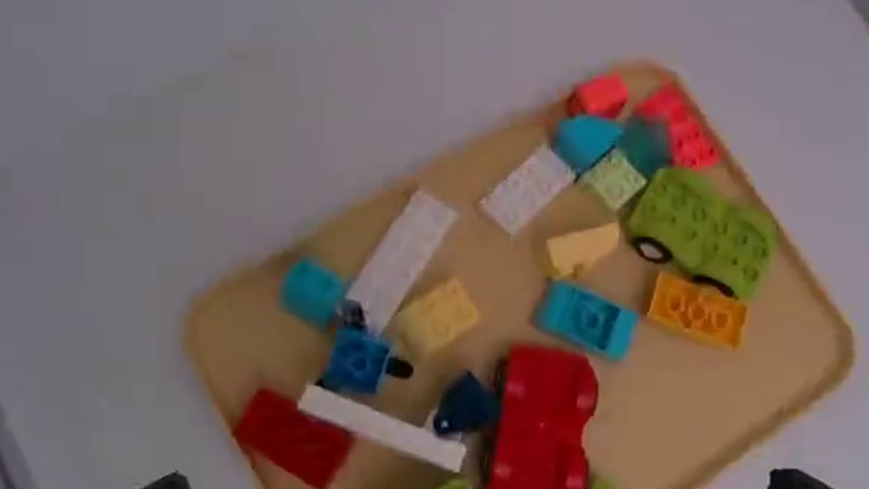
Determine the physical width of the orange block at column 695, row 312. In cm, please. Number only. 3.5
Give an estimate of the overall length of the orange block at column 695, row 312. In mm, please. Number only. 65
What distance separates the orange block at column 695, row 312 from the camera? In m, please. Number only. 0.379
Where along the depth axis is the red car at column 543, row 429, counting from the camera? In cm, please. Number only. 34.8
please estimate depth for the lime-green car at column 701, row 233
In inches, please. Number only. 15.2
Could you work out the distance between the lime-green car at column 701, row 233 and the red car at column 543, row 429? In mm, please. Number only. 167
